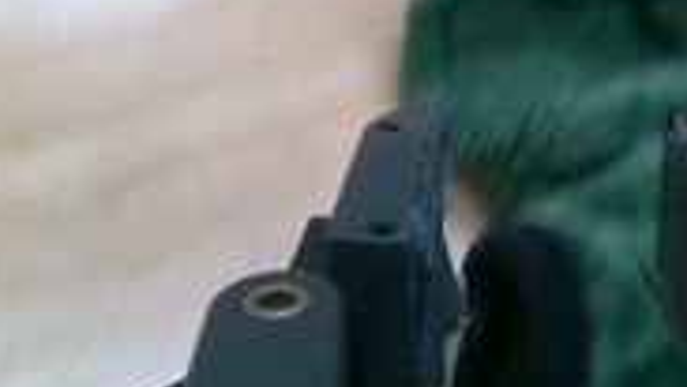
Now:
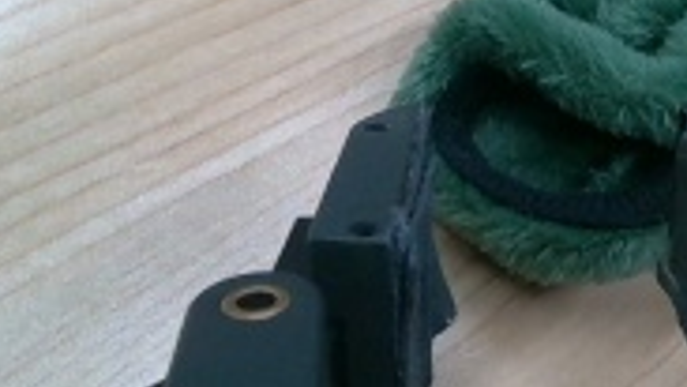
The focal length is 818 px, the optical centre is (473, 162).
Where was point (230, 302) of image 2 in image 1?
on the gripper
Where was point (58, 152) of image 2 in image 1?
out of view
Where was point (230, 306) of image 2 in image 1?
on the gripper
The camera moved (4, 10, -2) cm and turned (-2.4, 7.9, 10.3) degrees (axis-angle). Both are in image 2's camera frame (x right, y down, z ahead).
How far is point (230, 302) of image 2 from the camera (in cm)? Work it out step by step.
Match in image 1: it moves with the camera, so can't triangulate
Depth ≈ 7.0 cm
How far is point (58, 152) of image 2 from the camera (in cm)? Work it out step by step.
Match in image 1: out of view, so can't triangulate
Depth ≈ 11.6 cm
